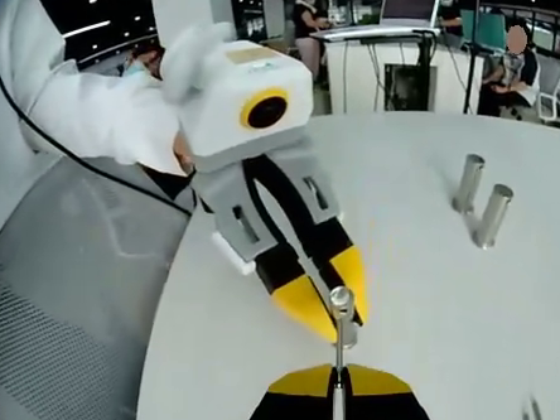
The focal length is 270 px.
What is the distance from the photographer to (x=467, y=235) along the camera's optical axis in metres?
0.216

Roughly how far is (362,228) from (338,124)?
0.887ft

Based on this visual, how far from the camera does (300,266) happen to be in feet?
0.485

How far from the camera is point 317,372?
92 mm

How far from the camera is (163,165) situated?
0.683 ft

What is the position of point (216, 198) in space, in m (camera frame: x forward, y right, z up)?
(0.157, -0.038, 0.007)

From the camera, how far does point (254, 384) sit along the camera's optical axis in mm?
160

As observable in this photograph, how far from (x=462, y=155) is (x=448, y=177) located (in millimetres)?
75

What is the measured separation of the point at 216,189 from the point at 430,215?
0.701 feet

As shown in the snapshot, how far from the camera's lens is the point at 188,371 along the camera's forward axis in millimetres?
175

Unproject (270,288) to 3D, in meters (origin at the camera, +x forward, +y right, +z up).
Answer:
(0.143, -0.006, -0.043)

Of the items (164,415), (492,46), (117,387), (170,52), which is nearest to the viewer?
(170,52)

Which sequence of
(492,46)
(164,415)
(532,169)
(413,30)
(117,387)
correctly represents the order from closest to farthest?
(164,415), (117,387), (532,169), (413,30), (492,46)

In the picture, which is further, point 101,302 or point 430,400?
point 101,302

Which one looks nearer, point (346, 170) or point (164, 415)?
point (164, 415)

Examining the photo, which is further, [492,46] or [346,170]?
[492,46]

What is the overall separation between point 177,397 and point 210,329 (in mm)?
65

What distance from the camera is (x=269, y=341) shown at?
0.184 m

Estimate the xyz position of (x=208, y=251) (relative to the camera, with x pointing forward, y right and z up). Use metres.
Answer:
(0.274, -0.076, -0.042)

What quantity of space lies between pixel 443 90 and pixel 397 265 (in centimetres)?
199.5

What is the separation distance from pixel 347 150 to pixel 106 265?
1.125 ft

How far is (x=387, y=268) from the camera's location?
8.28 inches

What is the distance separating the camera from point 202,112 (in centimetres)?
12.3
